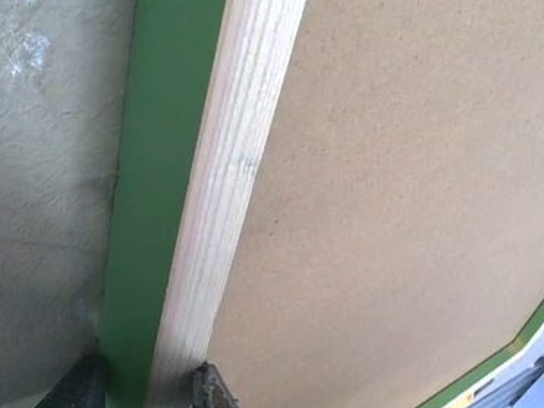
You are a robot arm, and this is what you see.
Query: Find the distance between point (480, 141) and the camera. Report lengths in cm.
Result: 19.9 centimeters, roughly.
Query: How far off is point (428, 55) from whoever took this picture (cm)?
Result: Point (428, 55) sits about 15.0 centimeters away.
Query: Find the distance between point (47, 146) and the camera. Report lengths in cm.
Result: Approximately 9.9 centimeters.
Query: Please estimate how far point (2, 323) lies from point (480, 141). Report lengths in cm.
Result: 14.7 centimeters
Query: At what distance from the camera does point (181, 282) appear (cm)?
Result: I'd estimate 11.7 centimeters.
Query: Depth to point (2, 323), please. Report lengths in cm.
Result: Roughly 11.3 centimeters.
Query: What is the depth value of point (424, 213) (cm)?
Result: 20.7 centimeters from the camera.
